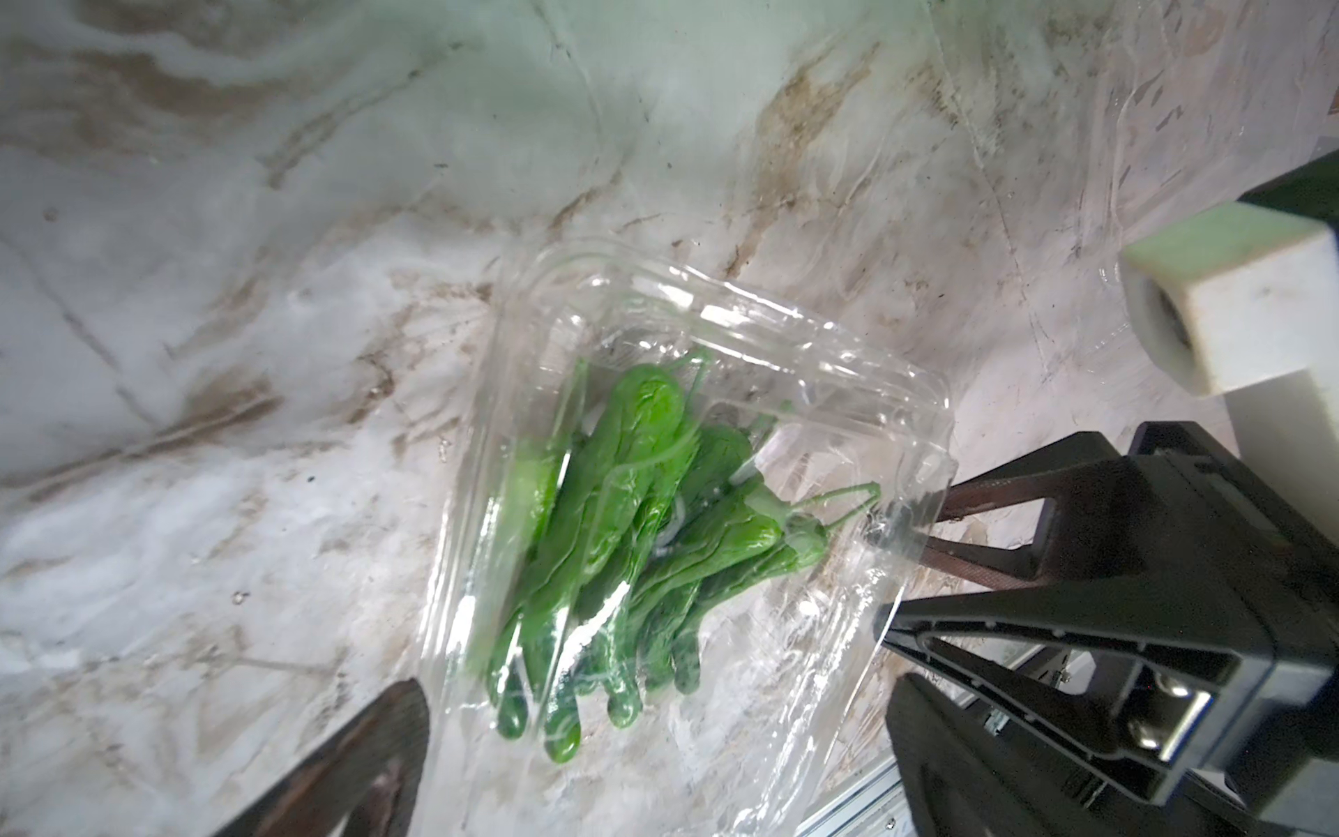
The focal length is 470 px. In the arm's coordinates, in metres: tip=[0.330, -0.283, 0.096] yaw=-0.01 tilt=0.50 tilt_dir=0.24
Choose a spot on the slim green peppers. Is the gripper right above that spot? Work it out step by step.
Slim green peppers: pixel (622, 506)
Where the gripper would land: (588, 573)
Error right in the picture: about 0.011 m
Error up in the picture: about 0.017 m
Picture right, in the arm's axes = (cos(yaw), sin(yaw)) = (cos(-0.01), sin(-0.01)) = (1.000, -0.010)
Picture up, in the arm's axes = (-sin(yaw), cos(yaw)) = (0.010, 1.000)
Move = error right * picture right + error up * picture up = 0.011 * (1.000, -0.010) + 0.017 * (0.010, 1.000) = (0.011, 0.017) m
Goal = tip + move = (0.330, -0.283) + (0.011, 0.017) = (0.341, -0.266) m
Distance to move = sqrt(0.011^2 + 0.017^2) = 0.02025 m
Lined up (within 0.02 m)? 0.02025 >= 0.02, so no
